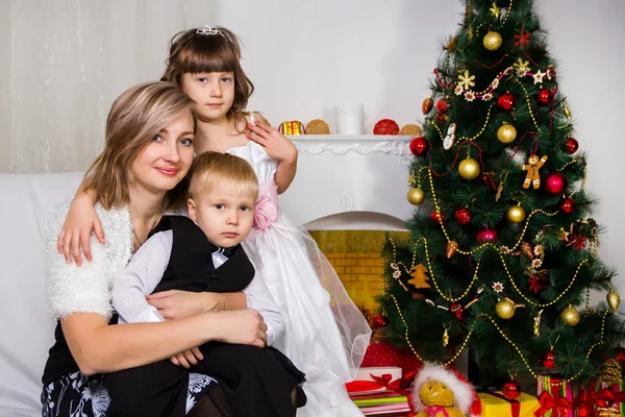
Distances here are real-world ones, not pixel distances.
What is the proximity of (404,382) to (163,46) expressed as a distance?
6.77ft

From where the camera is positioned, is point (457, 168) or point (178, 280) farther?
point (457, 168)

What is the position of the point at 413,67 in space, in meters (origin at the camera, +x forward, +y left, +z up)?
(3.98, -0.61, 0.85)

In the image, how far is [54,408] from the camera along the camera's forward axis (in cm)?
156

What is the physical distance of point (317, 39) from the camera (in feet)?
13.0

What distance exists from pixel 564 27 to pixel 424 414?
7.82 ft

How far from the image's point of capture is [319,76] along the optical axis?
3.98 m

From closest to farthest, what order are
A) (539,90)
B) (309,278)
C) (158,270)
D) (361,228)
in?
1. (158,270)
2. (309,278)
3. (539,90)
4. (361,228)

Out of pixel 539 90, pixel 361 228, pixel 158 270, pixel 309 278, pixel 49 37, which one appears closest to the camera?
pixel 158 270

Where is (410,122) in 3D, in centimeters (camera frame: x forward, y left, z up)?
(396, -59, 52)

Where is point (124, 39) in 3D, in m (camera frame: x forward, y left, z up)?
(3.33, 0.95, 0.86)

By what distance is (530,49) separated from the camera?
8.77 feet

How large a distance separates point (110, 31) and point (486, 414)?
99.5 inches

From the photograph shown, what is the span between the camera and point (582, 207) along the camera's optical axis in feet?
8.77

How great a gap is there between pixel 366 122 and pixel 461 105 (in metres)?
1.30

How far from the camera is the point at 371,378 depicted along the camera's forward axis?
9.66 feet

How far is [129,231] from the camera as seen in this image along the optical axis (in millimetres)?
1667

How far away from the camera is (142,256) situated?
5.29 feet

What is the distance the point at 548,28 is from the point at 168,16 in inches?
83.6

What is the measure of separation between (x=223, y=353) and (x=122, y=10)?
2.36 m

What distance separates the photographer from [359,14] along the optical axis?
398 cm

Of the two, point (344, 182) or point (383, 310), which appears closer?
point (383, 310)
